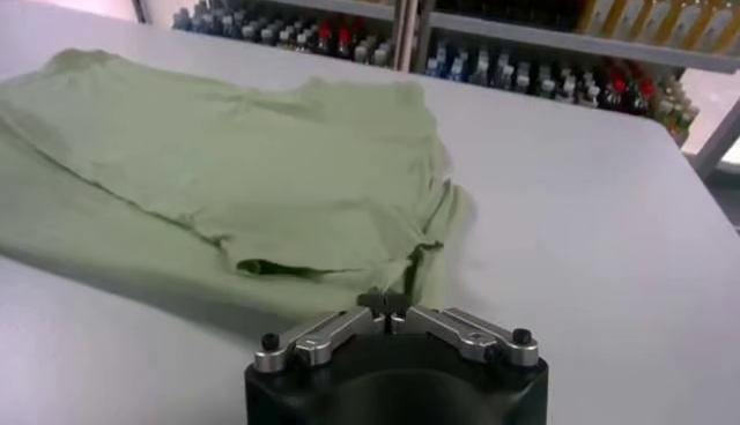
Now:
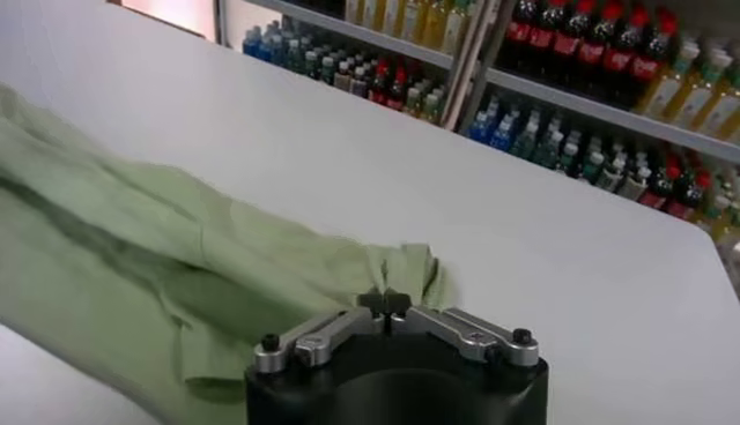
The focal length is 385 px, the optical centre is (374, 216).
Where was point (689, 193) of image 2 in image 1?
[636, 103]
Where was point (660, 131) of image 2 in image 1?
[601, 47]
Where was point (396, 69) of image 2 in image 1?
[338, 31]
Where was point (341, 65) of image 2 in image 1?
[281, 35]
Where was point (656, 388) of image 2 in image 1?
[639, 259]
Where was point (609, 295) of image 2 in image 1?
[585, 190]
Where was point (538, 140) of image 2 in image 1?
[490, 77]
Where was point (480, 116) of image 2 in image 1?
[430, 63]
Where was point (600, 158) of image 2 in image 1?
[551, 85]
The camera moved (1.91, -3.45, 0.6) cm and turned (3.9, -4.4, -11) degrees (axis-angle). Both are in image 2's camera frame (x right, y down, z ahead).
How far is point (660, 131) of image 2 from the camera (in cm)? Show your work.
Same point in image 1: (601, 47)
Lens distortion: small
Without the rotation = (601, 47) rotated by (-3.9, 4.4, 11) degrees = (664, 119)
Disparity in y = 119 - 131 = -12 px
Pixels from centre = 119 - 216 = -97 px
Depth = (focal length × move down - pixels from centre × move ahead) / disparity = (385 × (-3.45) - (-97) × 0.6) / (-12) = (-1328.25 - (-58.2)) / (-12) = -1270.05 / (-12) = 105.8 cm
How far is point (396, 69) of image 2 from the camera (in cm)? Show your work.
Same point in image 1: (338, 31)
Lens distortion: small
Without the rotation = (338, 31) rotated by (-3.9, 4.4, 11) degrees = (400, 62)
Disparity in y = 62 - 69 = -7 px, too small to triangulate
Depth ≈ 138.4 cm
